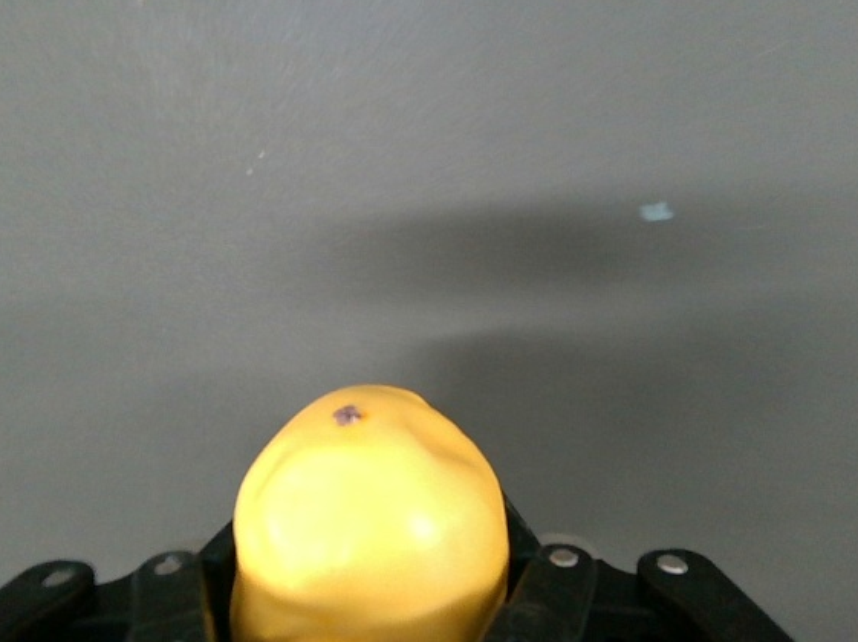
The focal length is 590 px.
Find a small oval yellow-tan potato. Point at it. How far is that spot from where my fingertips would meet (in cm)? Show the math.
Where the fingertips would meet: pixel (383, 530), depth ~ 16.4 cm
Small oval yellow-tan potato: pixel (370, 528), depth ~ 10.7 cm
Forward = object depth - fingertip depth = 10.7 - 16.4 = -5.7 cm
Right of the fingertips ~ 0.1 cm
Down from the fingertips ~ -2.2 cm
Total distance = sqrt(forward**2 + right**2 + down**2) = sqrt((-5.7)**2 + 0.1**2 + (-2.2)**2) = 6.1 cm
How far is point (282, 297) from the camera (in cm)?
20.1
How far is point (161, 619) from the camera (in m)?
0.09
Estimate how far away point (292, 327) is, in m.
0.20
